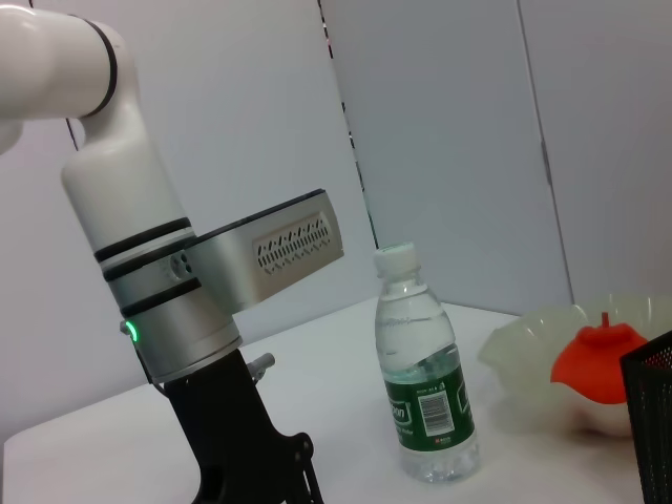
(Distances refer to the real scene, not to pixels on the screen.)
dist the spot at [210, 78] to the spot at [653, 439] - 0.763 m
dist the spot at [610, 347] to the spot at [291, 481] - 0.269 m
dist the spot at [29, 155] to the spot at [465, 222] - 0.574 m
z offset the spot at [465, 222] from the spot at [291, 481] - 0.442 m
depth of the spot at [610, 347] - 0.496 m
